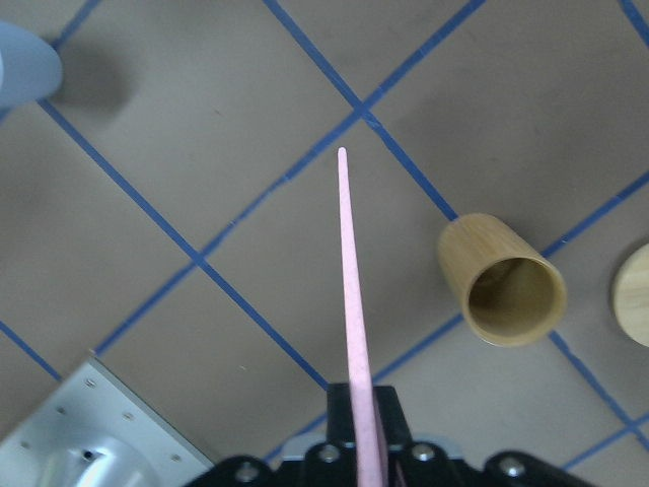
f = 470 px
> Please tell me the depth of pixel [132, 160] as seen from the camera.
49.1 centimetres
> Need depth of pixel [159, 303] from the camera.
53.8 centimetres
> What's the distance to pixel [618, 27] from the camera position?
42.5 centimetres
